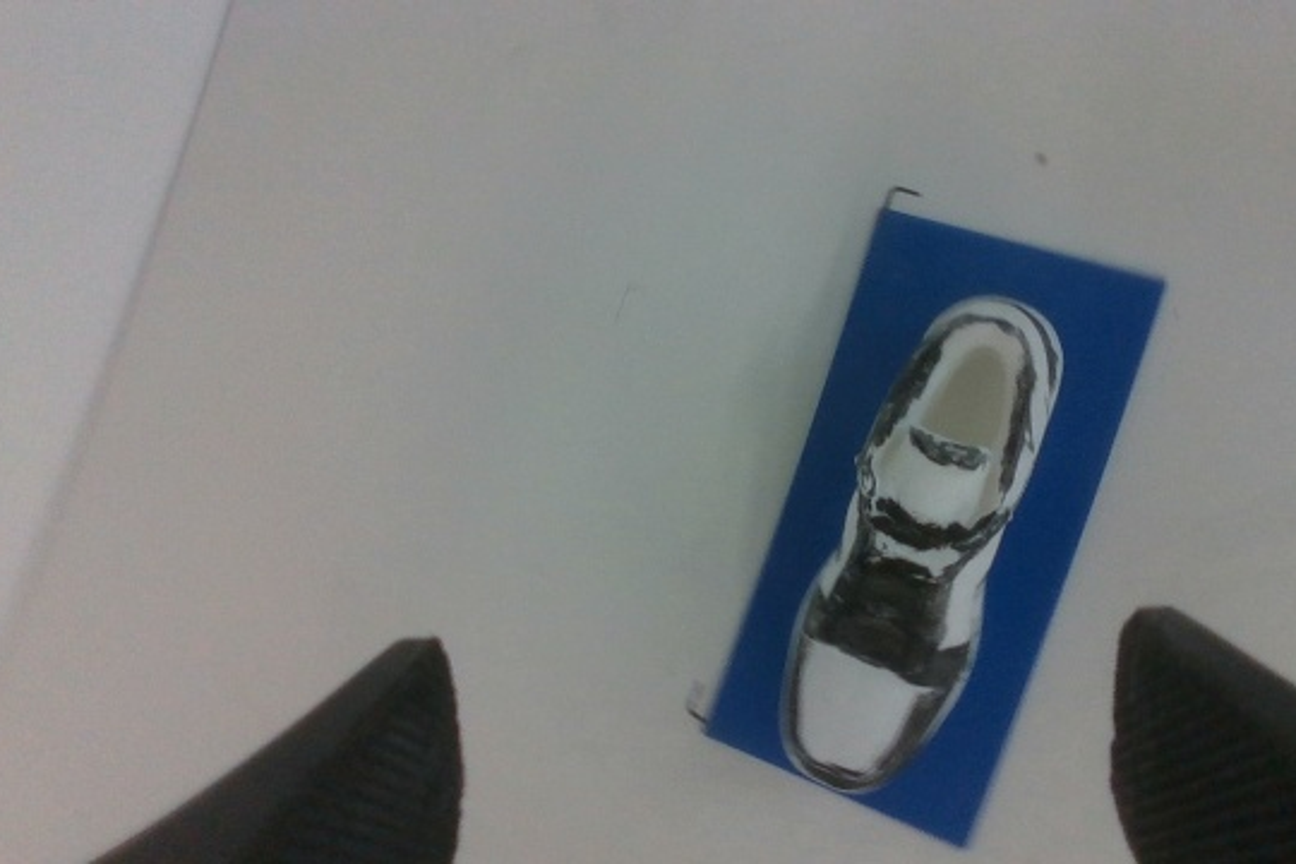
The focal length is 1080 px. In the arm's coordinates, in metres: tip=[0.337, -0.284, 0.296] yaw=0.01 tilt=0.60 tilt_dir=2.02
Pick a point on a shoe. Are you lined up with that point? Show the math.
Shoe: pixel (925, 553)
Going straight down, the gripper lands at: (1003, 628)
Gap right in the image: about -0.016 m
Gap up in the image: about 0.024 m
Image right, in the arm's axes = (cos(yaw), sin(yaw)) = (cos(0.01), sin(0.01)) = (1.000, 0.010)
Image up, in the arm's axes = (-sin(yaw), cos(yaw)) = (-0.010, 1.000)
Move = gap right * image right + gap up * image up = -0.016 * (1.000, 0.010) + 0.024 * (-0.010, 1.000) = (-0.016, 0.024) m
Target = tip + move = (0.337, -0.284) + (-0.016, 0.024) = (0.321, -0.260) m
Length of the move = sqrt((-0.016)^2 + 0.024^2) = 0.029 m
Lined up (within 0.02 m)? 0.029 >= 0.02, so no
